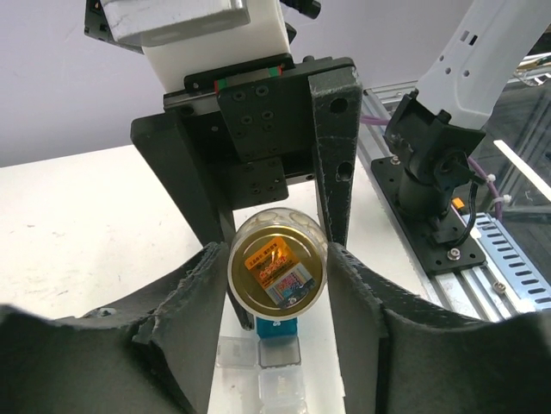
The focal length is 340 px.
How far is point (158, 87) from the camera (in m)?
0.584
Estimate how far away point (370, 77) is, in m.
0.638
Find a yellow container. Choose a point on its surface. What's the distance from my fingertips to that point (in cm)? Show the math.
Where the fingertips would meet: at (276, 251), depth ~ 14.9 cm
Yellow container: at (284, 235), depth ~ 13.7 cm
Ahead = object depth - fingertip depth = 13.7 - 14.9 = -1.2 cm
Right of the fingertips ~ 0.3 cm
Down from the fingertips ~ -0.8 cm
Distance = sqrt(ahead**2 + right**2 + down**2) = sqrt((-1.2)**2 + 0.3**2 + (-0.8)**2) = 1.5 cm
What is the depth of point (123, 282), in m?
0.407
